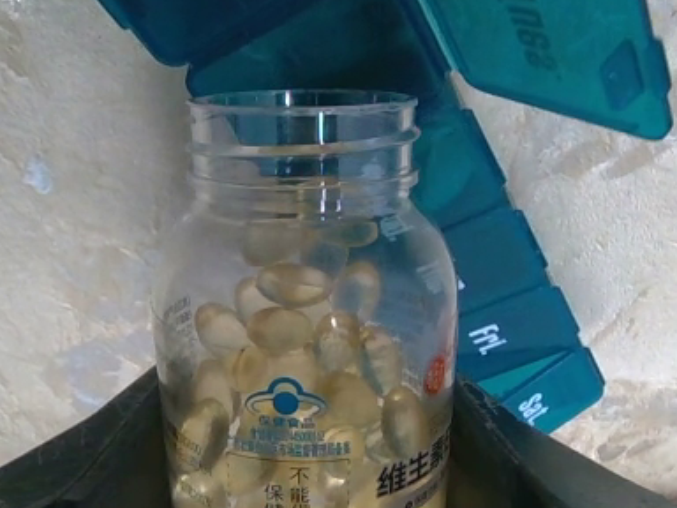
Distance of the spot at (43, 258) from camera < 3.8 in? -> nope
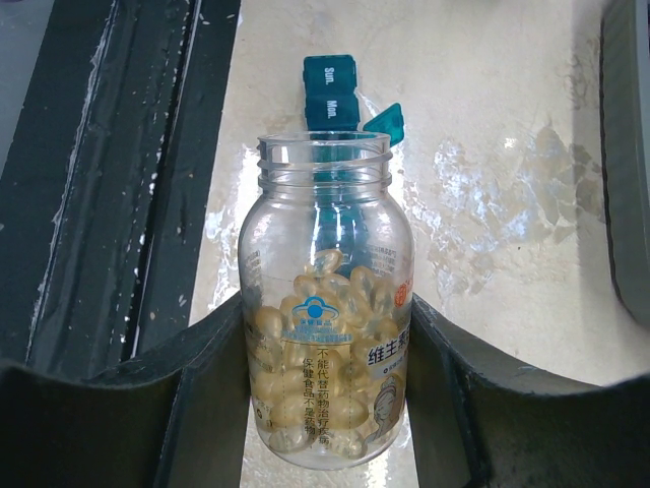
Distance of the spot at (147, 246) from camera < 20 in? -> yep
